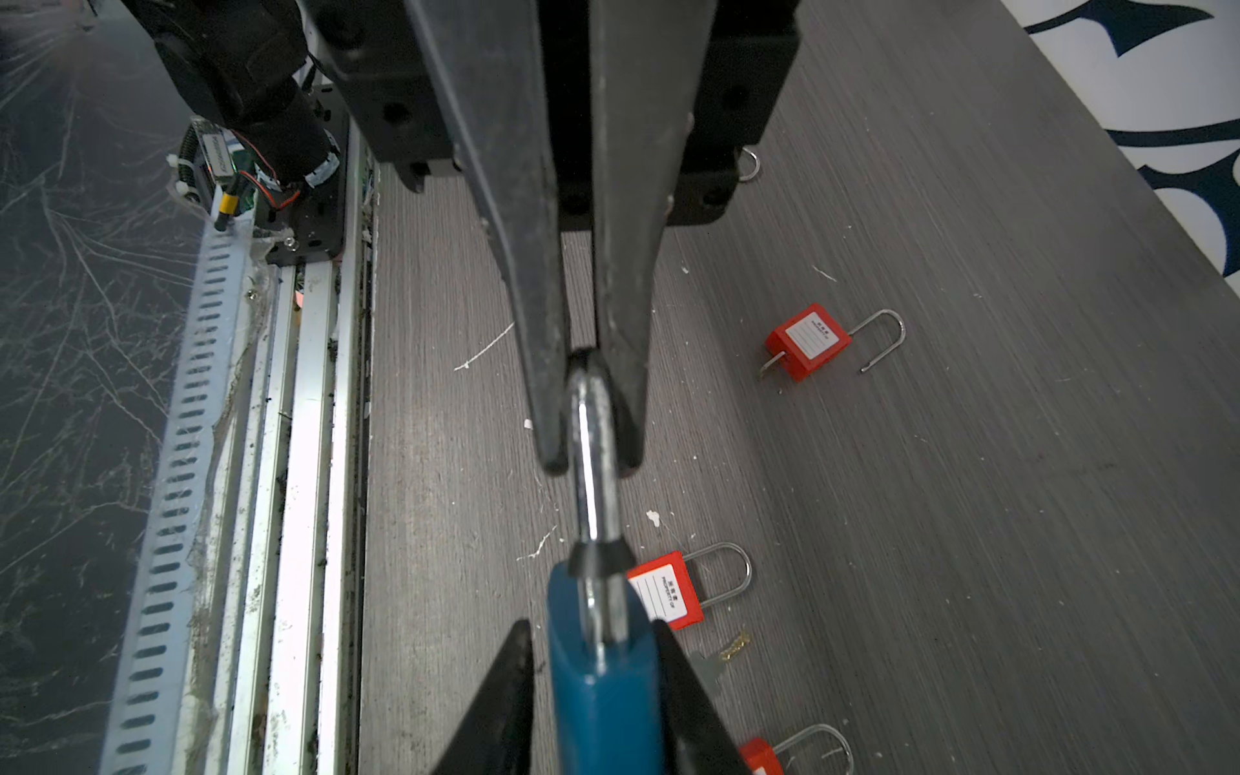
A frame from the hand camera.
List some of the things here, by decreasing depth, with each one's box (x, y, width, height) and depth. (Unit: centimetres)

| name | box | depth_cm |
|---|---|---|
| red padlock | [759, 304, 147, 78] | 31.8 |
| red padlock | [628, 542, 124, 88] | 25.9 |

